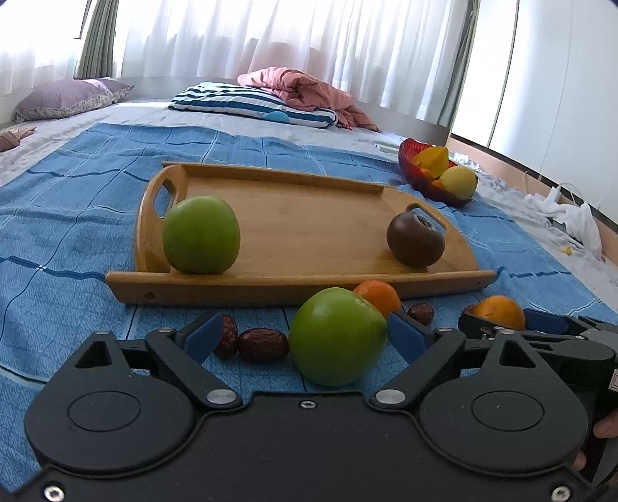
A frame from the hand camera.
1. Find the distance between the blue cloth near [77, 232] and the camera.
~21.5 centimeters.
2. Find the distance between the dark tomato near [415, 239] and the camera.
~27.0 centimeters.
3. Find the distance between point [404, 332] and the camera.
~12.1 centimeters.
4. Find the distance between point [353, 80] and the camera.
~154.5 centimeters.
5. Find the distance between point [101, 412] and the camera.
~4.4 centimeters.
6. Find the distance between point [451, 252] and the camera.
~32.3 centimeters.
